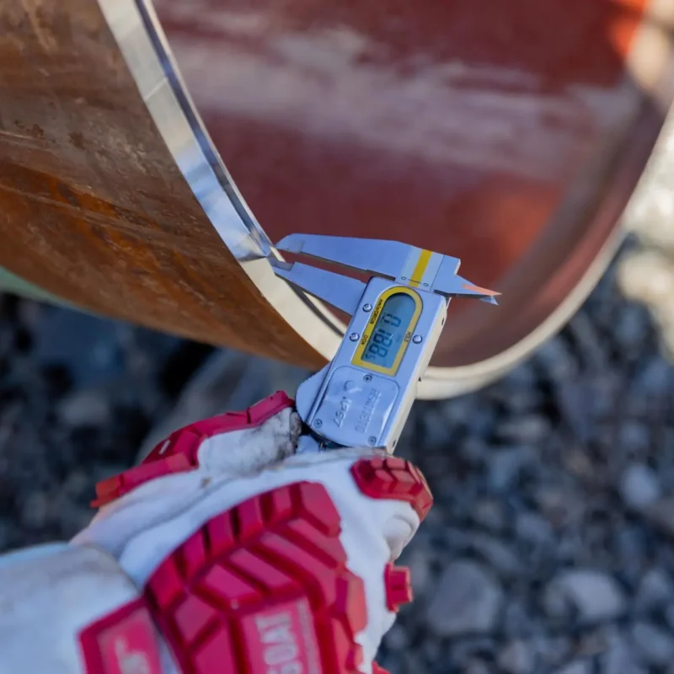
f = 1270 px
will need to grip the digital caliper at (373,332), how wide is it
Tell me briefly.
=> I'd say 7.2 centimeters.
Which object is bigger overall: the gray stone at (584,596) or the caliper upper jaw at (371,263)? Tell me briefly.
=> The caliper upper jaw, I'd say.
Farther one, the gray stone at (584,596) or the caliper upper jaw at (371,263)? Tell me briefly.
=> The gray stone, I'd say.
